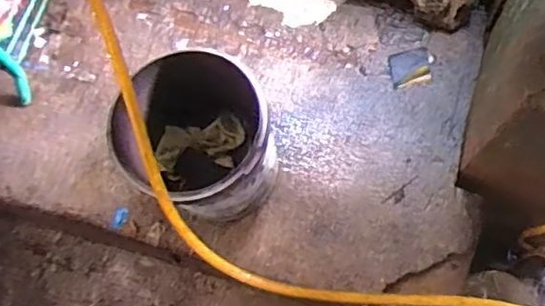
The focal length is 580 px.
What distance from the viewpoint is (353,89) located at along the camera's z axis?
1074 millimetres

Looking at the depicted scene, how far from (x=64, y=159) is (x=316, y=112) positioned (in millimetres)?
493

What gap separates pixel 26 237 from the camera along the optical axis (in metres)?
1.669

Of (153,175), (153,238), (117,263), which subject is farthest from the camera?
(117,263)

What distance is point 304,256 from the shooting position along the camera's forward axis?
3.290 feet

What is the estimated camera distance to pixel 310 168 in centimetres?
103.9

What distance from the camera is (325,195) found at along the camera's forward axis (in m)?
1.021

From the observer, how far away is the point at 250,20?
3.764 ft

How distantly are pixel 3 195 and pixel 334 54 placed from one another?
0.695 m

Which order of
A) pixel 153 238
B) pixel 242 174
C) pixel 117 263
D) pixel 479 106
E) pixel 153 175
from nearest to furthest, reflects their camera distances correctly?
1. pixel 153 175
2. pixel 242 174
3. pixel 479 106
4. pixel 153 238
5. pixel 117 263

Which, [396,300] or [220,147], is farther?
[220,147]

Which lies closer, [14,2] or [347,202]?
[347,202]

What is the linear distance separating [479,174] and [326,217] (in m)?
0.276

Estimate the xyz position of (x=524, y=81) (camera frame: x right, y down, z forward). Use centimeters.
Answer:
(31.7, -9.0, 70.2)

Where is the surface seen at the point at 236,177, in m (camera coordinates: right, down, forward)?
(-0.049, 0.033, 0.805)

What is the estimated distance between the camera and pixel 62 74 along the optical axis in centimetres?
118.2

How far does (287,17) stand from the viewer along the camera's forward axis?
1140 millimetres

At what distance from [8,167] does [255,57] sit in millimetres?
533

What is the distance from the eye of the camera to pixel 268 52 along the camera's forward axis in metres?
1.122

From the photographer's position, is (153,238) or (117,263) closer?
(153,238)

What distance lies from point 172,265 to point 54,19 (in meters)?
0.696

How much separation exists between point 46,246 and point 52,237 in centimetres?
2.9

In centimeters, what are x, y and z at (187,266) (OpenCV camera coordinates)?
(-21.9, 30.0, 154.5)
